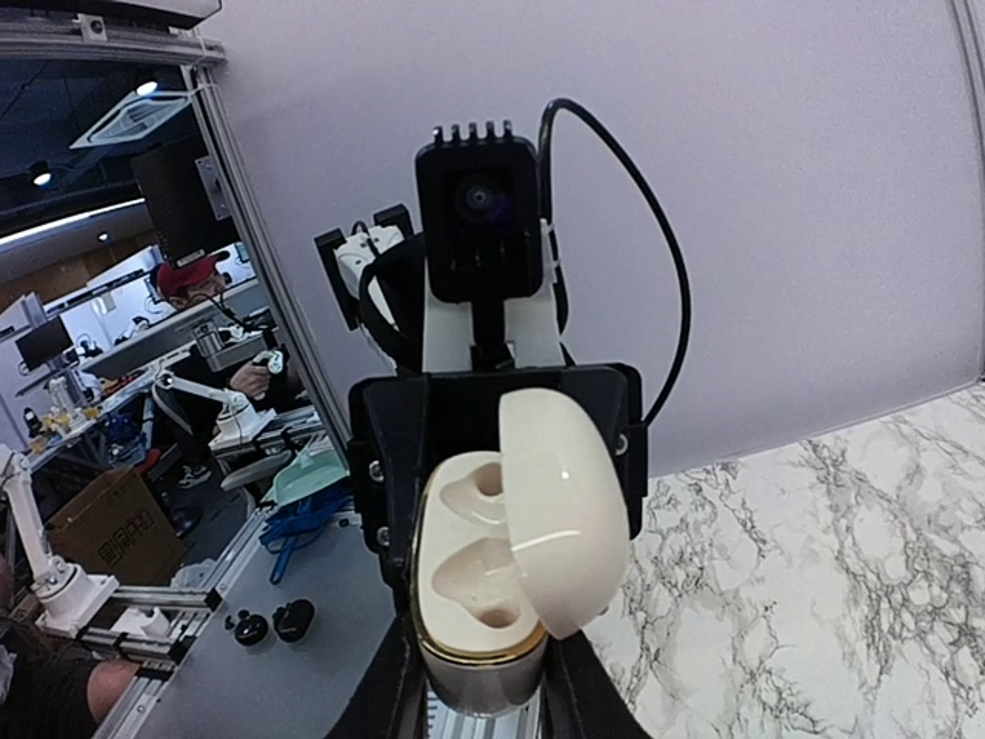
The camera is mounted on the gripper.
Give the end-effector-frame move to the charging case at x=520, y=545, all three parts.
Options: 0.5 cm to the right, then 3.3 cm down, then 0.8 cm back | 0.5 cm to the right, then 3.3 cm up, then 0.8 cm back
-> 0.5 cm to the right, then 3.3 cm up, then 0.8 cm back
